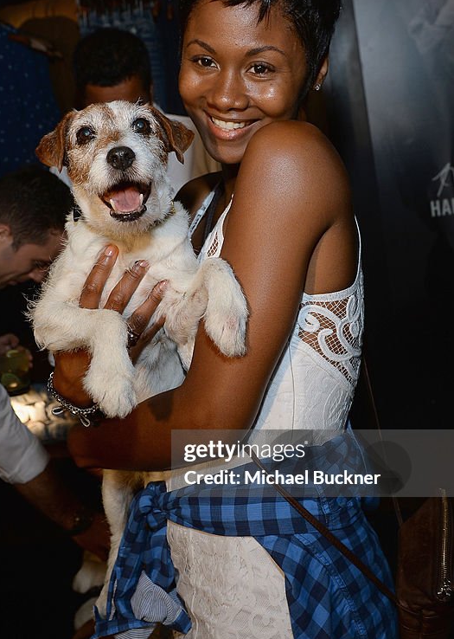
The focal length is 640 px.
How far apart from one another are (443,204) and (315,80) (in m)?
1.70

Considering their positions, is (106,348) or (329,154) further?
(106,348)

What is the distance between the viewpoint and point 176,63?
3693 millimetres

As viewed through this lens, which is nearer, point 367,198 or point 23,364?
point 367,198

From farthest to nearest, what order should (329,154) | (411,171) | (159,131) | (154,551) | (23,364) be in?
(23,364) → (411,171) → (159,131) → (154,551) → (329,154)

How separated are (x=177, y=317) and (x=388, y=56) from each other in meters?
1.90

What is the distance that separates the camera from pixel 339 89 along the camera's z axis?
9.59ft

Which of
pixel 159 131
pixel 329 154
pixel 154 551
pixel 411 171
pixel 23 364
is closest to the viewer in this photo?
pixel 329 154

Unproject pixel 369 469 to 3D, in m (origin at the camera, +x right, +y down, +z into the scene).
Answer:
(0.34, 0.35, 1.51)

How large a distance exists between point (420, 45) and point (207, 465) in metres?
2.31

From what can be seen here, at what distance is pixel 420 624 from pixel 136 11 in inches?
140

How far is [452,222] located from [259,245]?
204 centimetres

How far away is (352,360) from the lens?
4.37 ft

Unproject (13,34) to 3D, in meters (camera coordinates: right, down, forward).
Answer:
(-1.30, -1.74, 3.83)

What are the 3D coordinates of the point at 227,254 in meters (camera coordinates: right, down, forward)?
(0.00, -0.13, 1.30)

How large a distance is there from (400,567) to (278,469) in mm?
322

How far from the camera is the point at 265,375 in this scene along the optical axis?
122 cm

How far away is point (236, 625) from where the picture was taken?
4.14 feet

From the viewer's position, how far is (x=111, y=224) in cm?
180

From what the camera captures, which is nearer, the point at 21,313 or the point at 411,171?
the point at 411,171

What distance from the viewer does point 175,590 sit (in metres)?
1.43

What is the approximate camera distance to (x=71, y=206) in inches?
123

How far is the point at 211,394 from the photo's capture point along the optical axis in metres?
1.20
